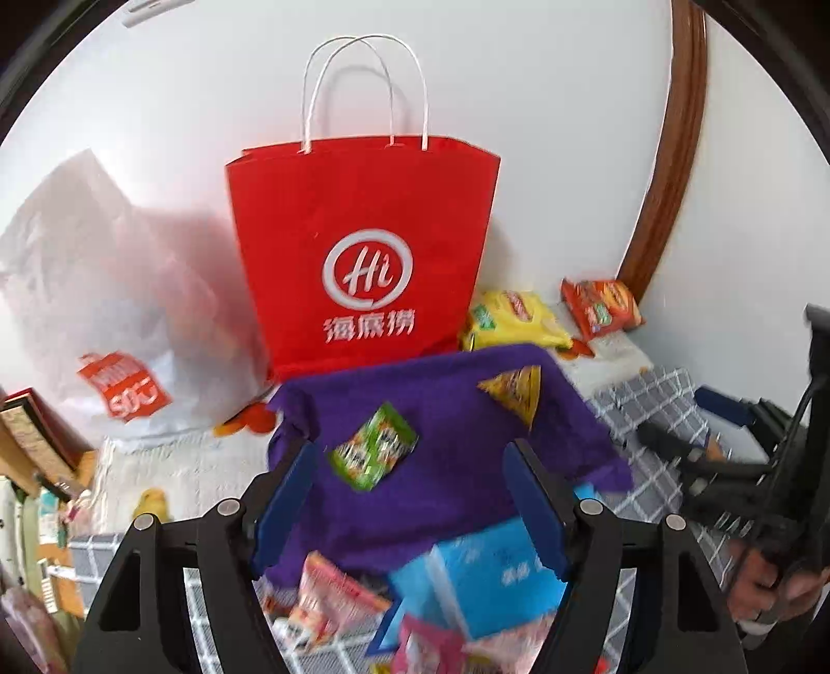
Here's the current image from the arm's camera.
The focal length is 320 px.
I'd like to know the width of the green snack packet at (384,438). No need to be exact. 47 millimetres
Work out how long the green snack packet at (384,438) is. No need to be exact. 79 millimetres
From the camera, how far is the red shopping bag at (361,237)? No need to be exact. 259 millimetres
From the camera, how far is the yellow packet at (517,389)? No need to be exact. 342 millimetres
